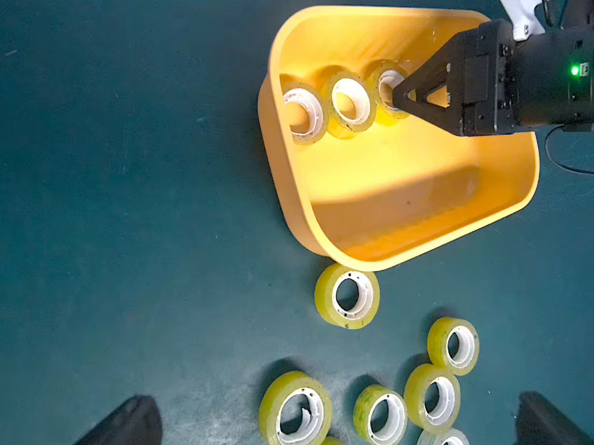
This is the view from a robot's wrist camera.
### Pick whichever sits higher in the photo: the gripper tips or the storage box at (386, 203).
The storage box at (386, 203) is higher in the photo.

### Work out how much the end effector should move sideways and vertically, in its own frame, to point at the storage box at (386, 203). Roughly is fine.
Move 4 centimeters to the right and 6 centimeters down.

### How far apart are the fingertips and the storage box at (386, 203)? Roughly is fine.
Estimated at 22 centimeters.

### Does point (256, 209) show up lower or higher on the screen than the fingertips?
Point (256, 209) is higher in the photo.

